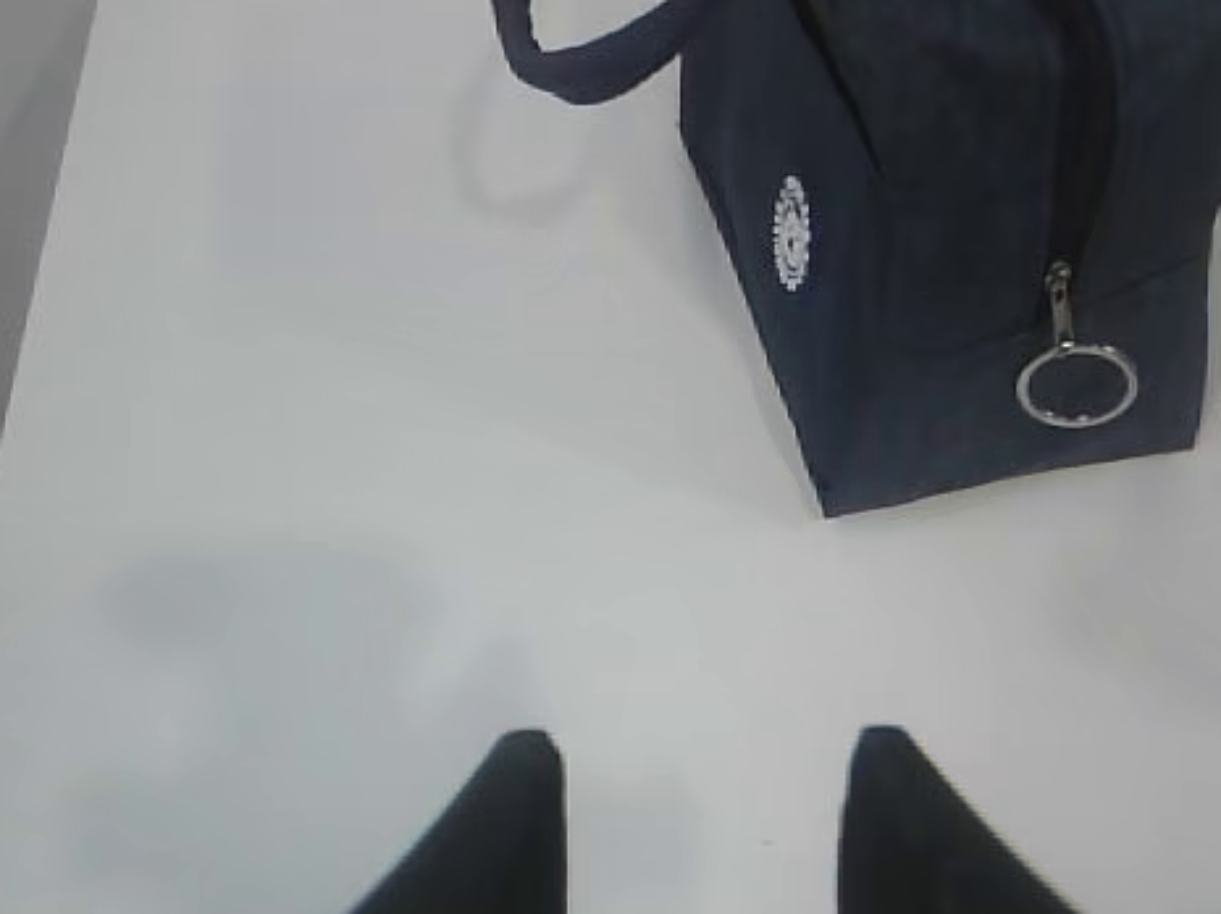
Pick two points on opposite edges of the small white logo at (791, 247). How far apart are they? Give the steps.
Real size ≈ 3.7 cm
Edges: (791, 177), (791, 290)
Size in the image = 290 - 177 = 113 px
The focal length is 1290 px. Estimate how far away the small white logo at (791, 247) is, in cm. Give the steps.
Distance = focal length * real size / size in the image = 1290 * 3.7 / 113 = 42.2 cm
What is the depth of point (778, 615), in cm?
41.5
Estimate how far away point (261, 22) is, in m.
0.67
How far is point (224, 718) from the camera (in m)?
0.43
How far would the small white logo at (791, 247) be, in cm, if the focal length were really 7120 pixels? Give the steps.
Distance = focal length * real size / size in the image = 7120 * 3.7 / 113 = 233.1 cm
